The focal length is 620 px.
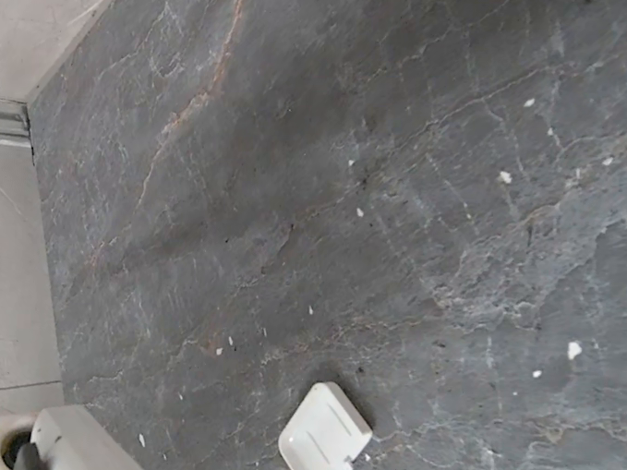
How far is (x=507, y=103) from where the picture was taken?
0.28m

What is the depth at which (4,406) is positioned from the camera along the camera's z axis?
23.86 inches

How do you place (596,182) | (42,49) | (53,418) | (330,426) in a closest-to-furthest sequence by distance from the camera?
(53,418)
(596,182)
(330,426)
(42,49)

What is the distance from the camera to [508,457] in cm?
27.5

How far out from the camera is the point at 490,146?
0.942 ft

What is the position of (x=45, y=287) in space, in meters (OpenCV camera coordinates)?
(-0.314, 0.055, 0.676)

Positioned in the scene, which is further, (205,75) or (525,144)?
(205,75)

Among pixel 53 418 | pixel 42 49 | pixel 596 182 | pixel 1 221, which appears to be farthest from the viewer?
pixel 1 221

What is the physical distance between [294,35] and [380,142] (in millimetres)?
85

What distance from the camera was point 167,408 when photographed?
0.45 meters

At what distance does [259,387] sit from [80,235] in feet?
0.85

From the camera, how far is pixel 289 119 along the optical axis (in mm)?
366

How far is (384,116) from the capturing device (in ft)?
1.06

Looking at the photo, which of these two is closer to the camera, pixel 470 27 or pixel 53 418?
pixel 53 418

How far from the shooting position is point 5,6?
526mm

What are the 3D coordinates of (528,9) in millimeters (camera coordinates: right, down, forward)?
(78, -79, 280)

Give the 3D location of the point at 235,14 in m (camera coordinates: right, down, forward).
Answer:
(-0.053, -0.124, 0.400)

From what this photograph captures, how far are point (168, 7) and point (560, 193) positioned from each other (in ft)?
0.98

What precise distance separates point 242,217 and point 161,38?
0.15 meters

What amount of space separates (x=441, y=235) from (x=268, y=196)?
11.5 cm

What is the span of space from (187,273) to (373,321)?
161 mm

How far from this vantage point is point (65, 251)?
567 mm
